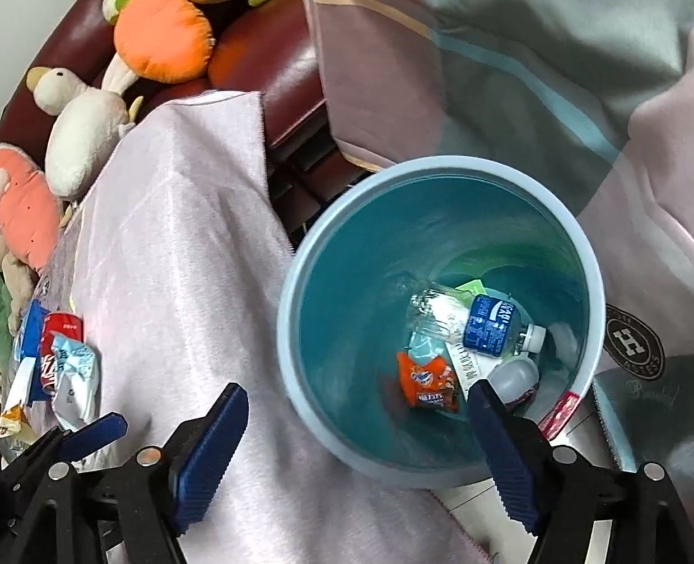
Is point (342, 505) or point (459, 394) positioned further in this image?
point (459, 394)

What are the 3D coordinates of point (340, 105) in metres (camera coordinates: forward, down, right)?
(0.338, -0.191, -0.008)

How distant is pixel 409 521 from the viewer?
204 millimetres

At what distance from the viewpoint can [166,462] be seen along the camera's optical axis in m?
0.07

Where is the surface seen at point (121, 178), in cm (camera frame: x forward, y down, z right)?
(40.5, -15.3, -32.6)

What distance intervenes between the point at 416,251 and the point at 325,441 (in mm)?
206

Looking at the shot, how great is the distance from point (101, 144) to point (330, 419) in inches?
28.53

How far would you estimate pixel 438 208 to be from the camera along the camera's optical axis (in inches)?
10.95

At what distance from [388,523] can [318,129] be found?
1.792 ft

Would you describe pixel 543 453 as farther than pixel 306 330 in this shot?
No

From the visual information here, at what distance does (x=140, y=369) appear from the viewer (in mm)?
242

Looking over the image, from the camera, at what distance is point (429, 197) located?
0.27m

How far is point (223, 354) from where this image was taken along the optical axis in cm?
22.1

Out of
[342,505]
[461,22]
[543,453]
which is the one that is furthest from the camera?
[342,505]

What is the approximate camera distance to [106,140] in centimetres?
56.8

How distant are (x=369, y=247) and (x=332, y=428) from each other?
162mm

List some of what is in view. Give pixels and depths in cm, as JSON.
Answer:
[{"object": "plastic bottle", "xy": [481, 324], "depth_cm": 33.7}, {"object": "light-blue trash bin", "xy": [297, 296], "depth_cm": 27.2}, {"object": "red can", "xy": [65, 326], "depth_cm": 30.5}, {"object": "patchwork blanket", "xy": [616, 105], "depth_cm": 11.5}, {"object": "dark red sofa", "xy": [274, 71], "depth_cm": 46.7}, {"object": "orange snack packet", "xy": [428, 382], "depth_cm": 39.0}]

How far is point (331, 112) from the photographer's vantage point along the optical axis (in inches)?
13.95
